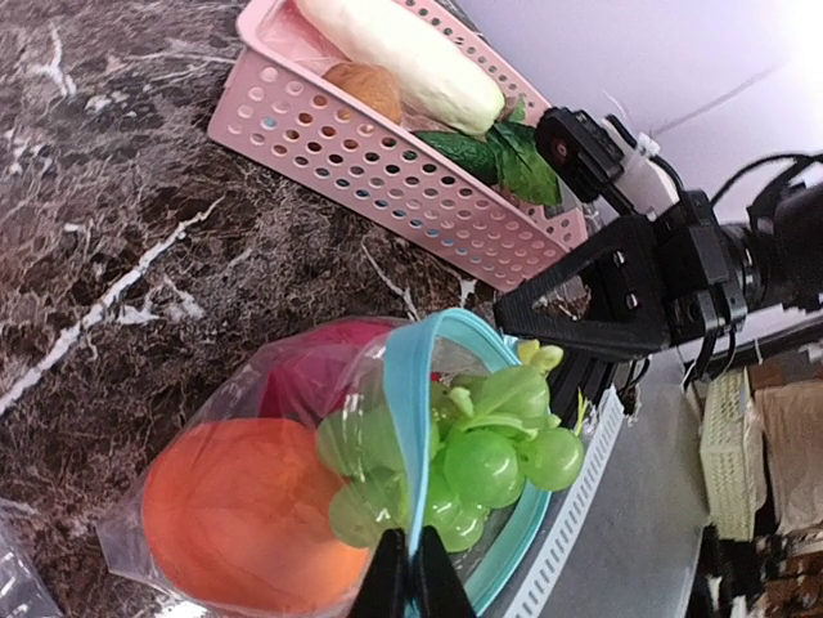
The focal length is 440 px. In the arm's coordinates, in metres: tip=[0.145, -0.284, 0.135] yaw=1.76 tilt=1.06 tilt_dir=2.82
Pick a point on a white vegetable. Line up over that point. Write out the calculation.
White vegetable: pixel (378, 32)
Where the gripper would land: (346, 538)
Error right in the image ≈ 0.029 m
Error up in the image ≈ 0.320 m
Image right, in the arm's axes = (cos(yaw), sin(yaw)) = (cos(1.76), sin(1.76)) = (-0.188, 0.982)
Image up, in the arm's axes = (-sin(yaw), cos(yaw)) = (-0.982, -0.188)
Move = error right × image right + error up × image up = 0.029 × (-0.188, 0.982) + 0.320 × (-0.982, -0.188) = (-0.320, -0.032) m
Goal = tip + move = (0.145, -0.284) + (-0.320, -0.032) = (-0.175, -0.316) m
Length of the move = √((-0.320)² + (-0.032)²) = 0.322 m
Lined up to begin with (within 0.02 m)? 0.322 ≥ 0.02, so no
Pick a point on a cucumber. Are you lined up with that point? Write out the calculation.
Cucumber: pixel (470, 153)
Where the gripper would land: (346, 538)
Error right in the image ≈ 0.138 m
Error up in the image ≈ 0.269 m
Image right, in the arm's axes = (cos(yaw), sin(yaw)) = (cos(1.76), sin(1.76)) = (-0.188, 0.982)
Image up, in the arm's axes = (-sin(yaw), cos(yaw)) = (-0.982, -0.188)
Move = error right × image right + error up × image up = 0.138 × (-0.188, 0.982) + 0.269 × (-0.982, -0.188) = (-0.290, 0.085) m
Goal = tip + move = (0.145, -0.284) + (-0.290, 0.085) = (-0.145, -0.199) m
Length of the move = √((-0.290)² + 0.085²) = 0.302 m
Lined up (within 0.02 m)? 0.302 ≥ 0.02, so no
